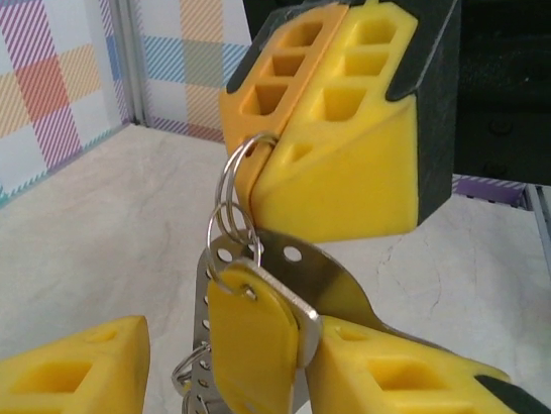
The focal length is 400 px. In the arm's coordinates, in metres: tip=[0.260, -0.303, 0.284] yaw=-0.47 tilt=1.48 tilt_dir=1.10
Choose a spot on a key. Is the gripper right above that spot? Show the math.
Key: pixel (253, 347)
Where the gripper would land: (225, 338)
Offset right in the picture ≈ 0.005 m
Offset up in the picture ≈ -0.006 m
Picture right, in the arm's axes = (cos(yaw), sin(yaw)) = (cos(-0.47), sin(-0.47)) = (0.892, -0.453)
Picture up, in the arm's axes = (-sin(yaw), cos(yaw)) = (0.453, 0.892)
Move = offset right × picture right + offset up × picture up = 0.005 × (0.892, -0.453) + (-0.006) × (0.453, 0.892) = (0.002, -0.008) m
New position = tip + move = (0.260, -0.303) + (0.002, -0.008) = (0.262, -0.311) m
Length of the move = √(0.002² + (-0.008)²) = 0.008 m
Lined up (within 0.02 m)? 0.008 < 0.02, so yes
